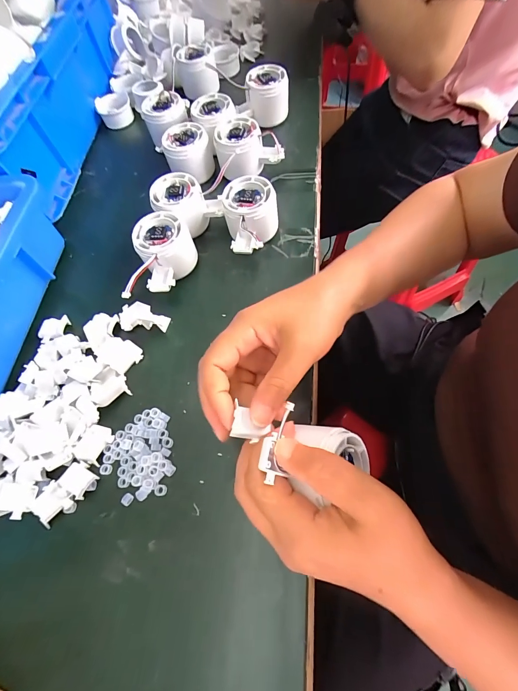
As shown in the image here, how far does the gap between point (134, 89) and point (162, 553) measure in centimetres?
61.0

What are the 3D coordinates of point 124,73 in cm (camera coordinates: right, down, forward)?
(-21.8, -43.9, 50.3)

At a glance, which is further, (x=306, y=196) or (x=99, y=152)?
(x=99, y=152)

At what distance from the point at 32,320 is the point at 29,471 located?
6.72 inches

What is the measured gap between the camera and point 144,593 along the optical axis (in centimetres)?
23.8

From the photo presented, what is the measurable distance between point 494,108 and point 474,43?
4.95 inches

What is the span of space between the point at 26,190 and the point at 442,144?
2.227 ft

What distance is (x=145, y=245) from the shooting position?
0.32m

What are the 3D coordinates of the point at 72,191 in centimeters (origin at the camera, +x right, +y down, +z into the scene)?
(-25.2, -20.8, 42.1)

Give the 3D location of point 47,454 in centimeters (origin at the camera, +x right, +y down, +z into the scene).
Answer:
(-18.1, 9.4, 26.7)

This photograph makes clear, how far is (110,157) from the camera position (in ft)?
1.49

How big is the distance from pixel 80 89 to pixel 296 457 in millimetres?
577

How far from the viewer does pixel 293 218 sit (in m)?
0.37

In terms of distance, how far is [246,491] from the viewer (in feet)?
0.65

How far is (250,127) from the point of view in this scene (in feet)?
1.23

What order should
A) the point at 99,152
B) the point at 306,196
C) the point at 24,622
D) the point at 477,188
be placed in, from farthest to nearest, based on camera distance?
the point at 99,152 → the point at 306,196 → the point at 477,188 → the point at 24,622

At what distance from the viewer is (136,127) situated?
49.3cm

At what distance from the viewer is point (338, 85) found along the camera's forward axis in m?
1.67

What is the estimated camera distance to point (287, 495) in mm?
182

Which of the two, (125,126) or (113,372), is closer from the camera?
(113,372)

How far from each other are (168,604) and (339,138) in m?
0.90

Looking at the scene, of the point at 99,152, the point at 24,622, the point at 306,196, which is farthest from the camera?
the point at 99,152

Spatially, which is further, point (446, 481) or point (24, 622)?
point (446, 481)
